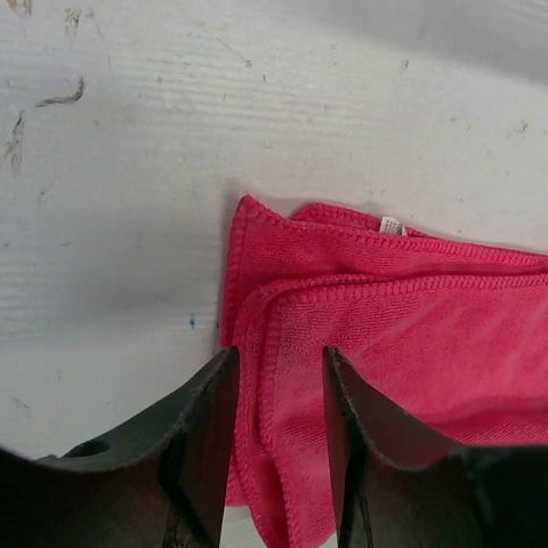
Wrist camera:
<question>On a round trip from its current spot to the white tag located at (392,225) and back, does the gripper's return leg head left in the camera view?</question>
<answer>Yes.</answer>
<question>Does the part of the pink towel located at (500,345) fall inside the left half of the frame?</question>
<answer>No.</answer>
